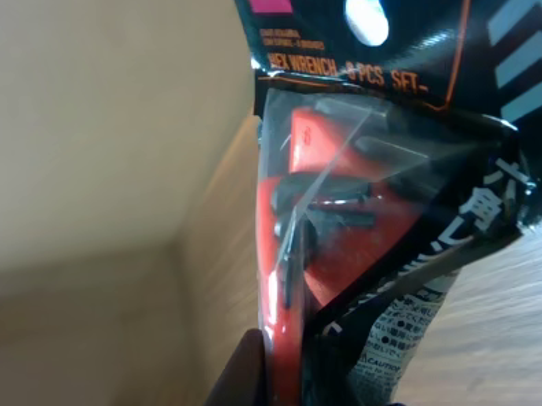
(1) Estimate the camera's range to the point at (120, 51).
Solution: ~32.1 centimeters
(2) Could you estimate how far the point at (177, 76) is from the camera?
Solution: ~36.8 centimeters
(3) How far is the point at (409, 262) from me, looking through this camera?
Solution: ~8.5 centimeters
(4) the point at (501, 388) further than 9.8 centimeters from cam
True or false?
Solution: true
